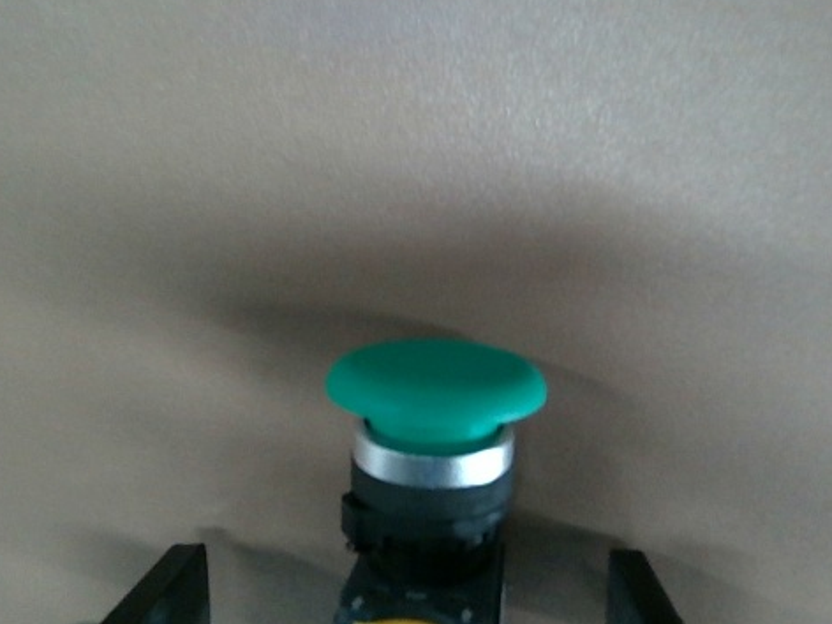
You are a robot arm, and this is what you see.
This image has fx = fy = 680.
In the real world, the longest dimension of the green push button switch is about 4 cm.
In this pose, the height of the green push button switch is 3 cm.
